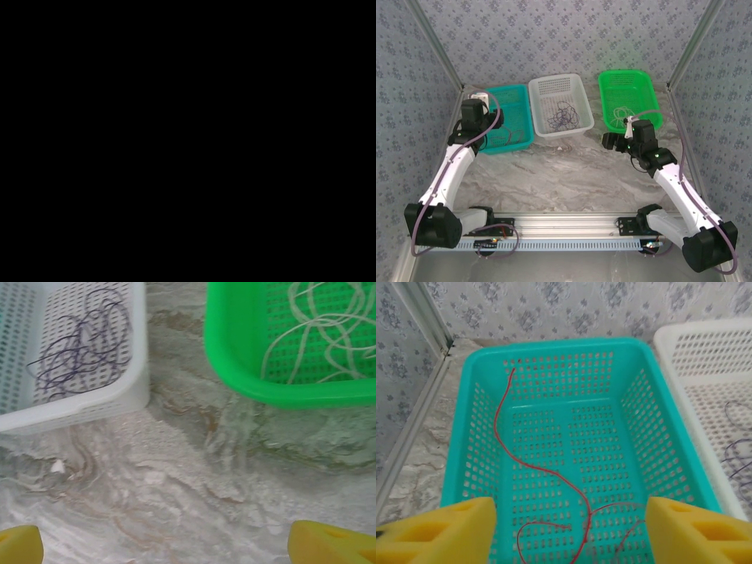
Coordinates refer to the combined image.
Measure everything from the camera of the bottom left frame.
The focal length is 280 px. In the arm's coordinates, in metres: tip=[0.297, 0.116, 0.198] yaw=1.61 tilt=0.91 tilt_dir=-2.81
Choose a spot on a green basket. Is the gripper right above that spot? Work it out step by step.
Green basket: at (232, 367)
Spot straight below the gripper: (236, 546)
Offset right in the picture ≈ 0.025 m
Offset up in the picture ≈ 0.118 m
Picture right, in the arm's axes = (cos(yaw), sin(yaw)) = (cos(1.61), sin(1.61)) = (-0.039, 0.999)
Picture up, in the arm's axes = (-sin(yaw), cos(yaw)) = (-0.999, -0.039)
Move = offset right · picture right + offset up · picture up = 0.025 · (-0.039, 0.999) + 0.118 · (-0.999, -0.039) = (-0.119, 0.020) m
Target = tip + move = (0.297, 0.116) + (-0.119, 0.020) = (0.178, 0.136) m
Length of the move = √((-0.119)² + 0.020²) = 0.121 m
Lined up (within 0.02 m)? 0.121 ≥ 0.02, so no
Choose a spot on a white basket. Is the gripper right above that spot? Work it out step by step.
White basket: at (41, 420)
Spot straight below the gripper: (236, 546)
Offset right in the picture ≈ -0.143 m
Offset up in the picture ≈ 0.105 m
Picture right, in the arm's axes = (cos(yaw), sin(yaw)) = (cos(1.61), sin(1.61)) = (-0.039, 0.999)
Picture up, in the arm's axes = (-sin(yaw), cos(yaw)) = (-0.999, -0.039)
Move = offset right · picture right + offset up · picture up = -0.143 · (-0.039, 0.999) + 0.105 · (-0.999, -0.039) = (-0.099, -0.147) m
Target = tip + move = (0.297, 0.116) + (-0.099, -0.147) = (0.198, -0.031) m
Length of the move = √((-0.099)² + (-0.147)²) = 0.177 m
Lined up (within 0.02 m)? 0.177 ≥ 0.02, so no
